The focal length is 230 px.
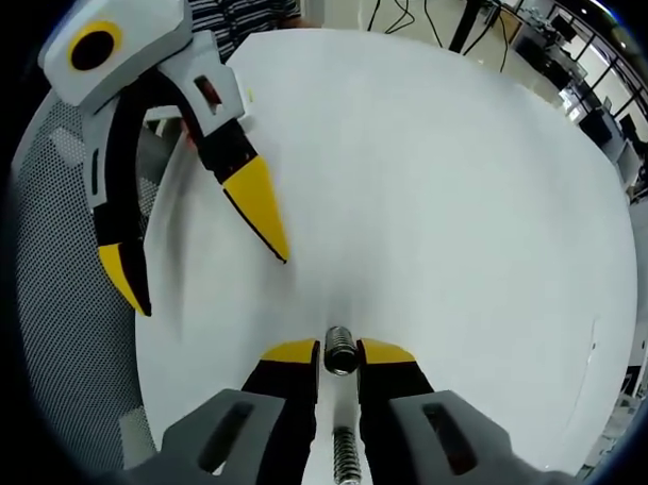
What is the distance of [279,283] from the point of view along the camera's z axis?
151mm

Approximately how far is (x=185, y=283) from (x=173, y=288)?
0.044 feet

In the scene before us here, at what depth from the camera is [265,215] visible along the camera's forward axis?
0.315 ft

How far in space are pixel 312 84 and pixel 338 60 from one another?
0.068 metres

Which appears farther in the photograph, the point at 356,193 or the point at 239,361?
the point at 356,193

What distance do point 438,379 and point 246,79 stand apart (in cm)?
36.0

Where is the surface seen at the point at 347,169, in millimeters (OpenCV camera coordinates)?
(18, -58, 172)

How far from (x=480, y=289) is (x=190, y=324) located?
0.748 feet

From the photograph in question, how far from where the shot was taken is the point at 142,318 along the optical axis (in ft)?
0.471

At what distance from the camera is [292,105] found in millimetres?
193

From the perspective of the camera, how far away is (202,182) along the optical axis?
6.82 inches

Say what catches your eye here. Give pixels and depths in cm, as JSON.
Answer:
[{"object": "small steel spring", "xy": [341, 353], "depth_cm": 9.6}]

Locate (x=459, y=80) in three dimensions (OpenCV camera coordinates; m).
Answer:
(0.188, -0.230, 0.212)

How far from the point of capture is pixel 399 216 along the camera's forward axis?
6.36 inches

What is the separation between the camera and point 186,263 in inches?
6.12

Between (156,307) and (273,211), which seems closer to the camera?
(273,211)

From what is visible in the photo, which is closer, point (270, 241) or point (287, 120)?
point (270, 241)

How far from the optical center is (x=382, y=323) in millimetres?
142
